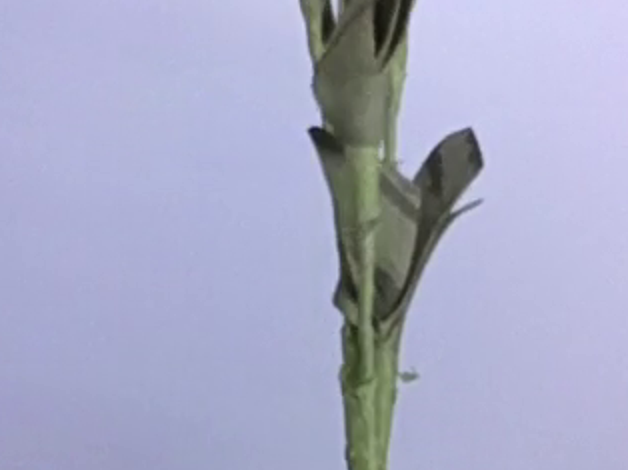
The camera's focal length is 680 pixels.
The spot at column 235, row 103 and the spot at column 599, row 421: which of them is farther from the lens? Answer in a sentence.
The spot at column 599, row 421, it's more distant.
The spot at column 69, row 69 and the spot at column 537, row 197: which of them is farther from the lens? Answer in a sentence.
The spot at column 537, row 197, it's more distant.
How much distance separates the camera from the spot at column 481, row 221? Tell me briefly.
22.6 inches or so.
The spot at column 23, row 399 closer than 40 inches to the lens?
Yes
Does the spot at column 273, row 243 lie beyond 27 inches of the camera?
No
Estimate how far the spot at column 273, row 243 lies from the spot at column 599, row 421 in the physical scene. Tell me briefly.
About 16.4 inches, straight-line.
